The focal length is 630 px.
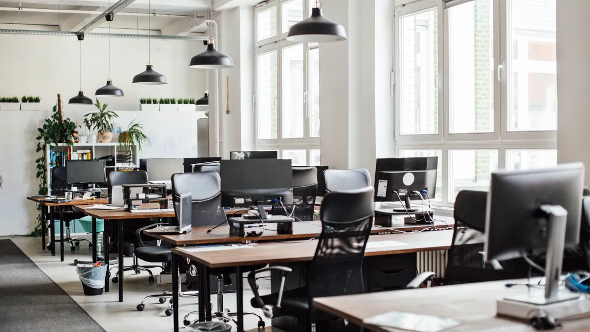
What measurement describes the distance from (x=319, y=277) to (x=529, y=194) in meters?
1.54

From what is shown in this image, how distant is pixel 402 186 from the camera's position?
521 cm

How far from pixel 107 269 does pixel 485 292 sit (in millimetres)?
4560

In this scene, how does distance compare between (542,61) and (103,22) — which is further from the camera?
(103,22)

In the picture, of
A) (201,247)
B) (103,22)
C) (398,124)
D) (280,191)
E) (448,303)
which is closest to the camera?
(448,303)

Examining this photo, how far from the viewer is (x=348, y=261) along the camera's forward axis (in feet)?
12.0

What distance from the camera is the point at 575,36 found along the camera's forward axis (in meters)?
4.71

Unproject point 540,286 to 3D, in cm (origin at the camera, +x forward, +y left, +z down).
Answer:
(265, -103, 51)

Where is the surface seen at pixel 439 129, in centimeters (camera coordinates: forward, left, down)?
(659, -151, -39)

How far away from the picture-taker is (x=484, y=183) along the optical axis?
6.14m

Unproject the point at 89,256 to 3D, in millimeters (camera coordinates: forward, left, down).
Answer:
(8758, 2852, 1264)

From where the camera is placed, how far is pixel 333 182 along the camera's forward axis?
570cm

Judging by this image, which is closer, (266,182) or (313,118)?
(266,182)

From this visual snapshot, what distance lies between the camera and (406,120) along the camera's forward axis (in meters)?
7.14

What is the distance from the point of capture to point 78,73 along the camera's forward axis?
12.4 m

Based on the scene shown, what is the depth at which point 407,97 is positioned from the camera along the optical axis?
710 centimetres

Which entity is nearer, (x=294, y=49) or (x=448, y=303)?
(x=448, y=303)

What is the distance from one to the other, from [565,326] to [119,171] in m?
6.65

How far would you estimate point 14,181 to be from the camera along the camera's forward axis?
35.9 ft

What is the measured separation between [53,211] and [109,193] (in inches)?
47.8

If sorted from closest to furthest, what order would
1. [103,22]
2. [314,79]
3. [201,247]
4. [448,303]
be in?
1. [448,303]
2. [201,247]
3. [314,79]
4. [103,22]

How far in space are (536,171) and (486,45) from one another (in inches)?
158

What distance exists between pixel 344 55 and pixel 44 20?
7808mm
